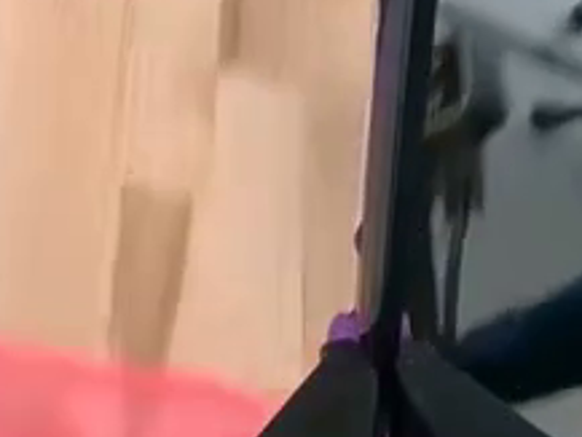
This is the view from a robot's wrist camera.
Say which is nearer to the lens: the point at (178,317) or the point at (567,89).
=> The point at (178,317)
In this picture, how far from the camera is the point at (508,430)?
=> Approximately 78 mm
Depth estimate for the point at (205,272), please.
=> Approximately 345 mm
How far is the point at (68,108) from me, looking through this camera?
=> Approximately 339 mm
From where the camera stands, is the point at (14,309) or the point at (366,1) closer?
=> The point at (14,309)
